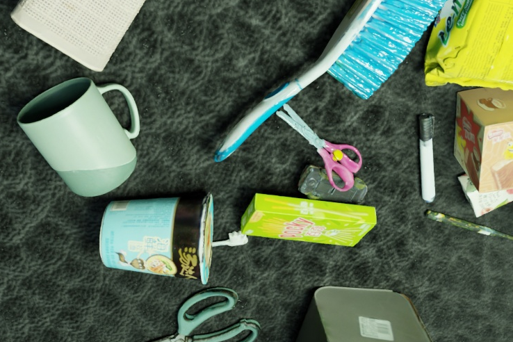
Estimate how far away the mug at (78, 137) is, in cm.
68.7
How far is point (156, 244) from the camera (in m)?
0.707
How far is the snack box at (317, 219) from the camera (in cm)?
81.1
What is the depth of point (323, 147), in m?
0.753
